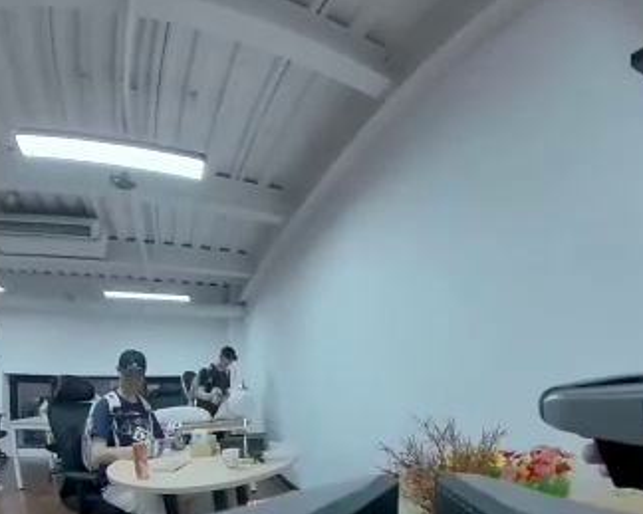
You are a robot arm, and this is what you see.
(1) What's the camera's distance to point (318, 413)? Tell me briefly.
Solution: Estimated at 2.19 m.
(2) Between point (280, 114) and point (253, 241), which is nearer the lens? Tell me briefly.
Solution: Pretty sure it's point (280, 114).
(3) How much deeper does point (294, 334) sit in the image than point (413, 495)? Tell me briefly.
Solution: 2.39 m farther.
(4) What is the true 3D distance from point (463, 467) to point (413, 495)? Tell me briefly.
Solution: About 0.11 m, straight-line.
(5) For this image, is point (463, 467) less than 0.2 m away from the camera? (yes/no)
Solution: No
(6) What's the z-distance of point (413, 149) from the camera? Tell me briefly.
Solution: Around 1.62 m.
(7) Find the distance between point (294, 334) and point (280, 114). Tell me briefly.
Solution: They're about 1.87 m apart.
